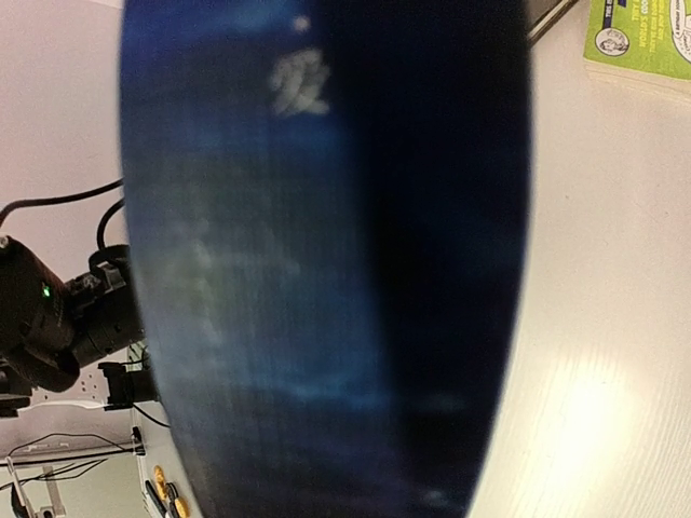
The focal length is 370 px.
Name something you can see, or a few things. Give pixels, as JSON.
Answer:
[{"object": "green book", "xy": [642, 43]}]

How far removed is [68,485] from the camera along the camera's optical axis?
2.128ft

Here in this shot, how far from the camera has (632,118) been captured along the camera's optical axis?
178 mm

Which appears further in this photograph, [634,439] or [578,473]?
[578,473]

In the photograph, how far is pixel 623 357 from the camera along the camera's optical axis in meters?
0.180

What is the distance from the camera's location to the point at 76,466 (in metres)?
0.671

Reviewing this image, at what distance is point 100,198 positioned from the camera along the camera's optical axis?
68.8 centimetres

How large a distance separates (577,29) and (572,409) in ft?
0.886

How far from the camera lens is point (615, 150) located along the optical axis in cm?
18.7

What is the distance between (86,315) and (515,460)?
30.6cm

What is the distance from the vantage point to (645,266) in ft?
0.573

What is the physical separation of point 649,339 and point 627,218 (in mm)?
77

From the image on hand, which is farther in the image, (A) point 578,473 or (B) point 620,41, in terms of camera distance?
(A) point 578,473

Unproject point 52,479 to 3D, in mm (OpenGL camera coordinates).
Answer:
(-708, -546, -616)

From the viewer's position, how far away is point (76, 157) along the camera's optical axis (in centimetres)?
63.2

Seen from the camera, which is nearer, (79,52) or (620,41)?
(620,41)

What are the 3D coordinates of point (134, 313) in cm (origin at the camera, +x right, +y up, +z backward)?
(-12.7, -3.4, -20.7)

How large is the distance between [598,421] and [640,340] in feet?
0.196
